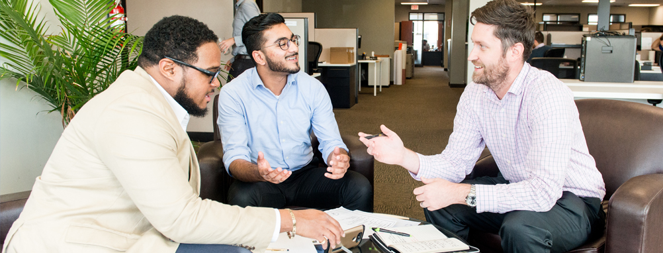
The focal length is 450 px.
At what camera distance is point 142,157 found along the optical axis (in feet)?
3.31

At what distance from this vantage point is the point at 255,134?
2039mm

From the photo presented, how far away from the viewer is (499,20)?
154cm

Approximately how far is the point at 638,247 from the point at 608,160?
0.52 metres

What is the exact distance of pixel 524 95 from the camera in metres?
1.56

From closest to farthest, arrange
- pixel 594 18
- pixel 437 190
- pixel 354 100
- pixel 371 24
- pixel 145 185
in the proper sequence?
pixel 145 185, pixel 437 190, pixel 354 100, pixel 371 24, pixel 594 18

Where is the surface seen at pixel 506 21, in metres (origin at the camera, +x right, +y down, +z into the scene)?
(0.60, -0.36, 1.54)

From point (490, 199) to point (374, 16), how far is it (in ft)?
33.5

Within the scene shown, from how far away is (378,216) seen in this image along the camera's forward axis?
5.01 feet

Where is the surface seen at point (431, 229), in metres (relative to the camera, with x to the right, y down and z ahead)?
(0.31, 0.32, 1.40)

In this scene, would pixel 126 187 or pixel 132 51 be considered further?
pixel 132 51

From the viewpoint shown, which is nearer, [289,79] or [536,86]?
[536,86]

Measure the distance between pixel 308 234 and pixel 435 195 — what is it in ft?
1.55

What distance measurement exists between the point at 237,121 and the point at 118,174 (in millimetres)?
972

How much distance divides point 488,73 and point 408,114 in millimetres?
5045

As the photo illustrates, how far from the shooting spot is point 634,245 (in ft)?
4.27

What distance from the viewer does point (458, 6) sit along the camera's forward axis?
10.5 m

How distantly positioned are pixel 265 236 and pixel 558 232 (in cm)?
89

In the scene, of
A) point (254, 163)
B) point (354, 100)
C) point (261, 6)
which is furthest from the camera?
point (354, 100)

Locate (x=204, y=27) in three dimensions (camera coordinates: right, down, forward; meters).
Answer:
(-0.36, -0.28, 1.28)

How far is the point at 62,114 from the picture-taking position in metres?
2.19

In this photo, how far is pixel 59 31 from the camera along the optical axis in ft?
7.89

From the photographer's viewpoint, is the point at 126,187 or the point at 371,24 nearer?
the point at 126,187
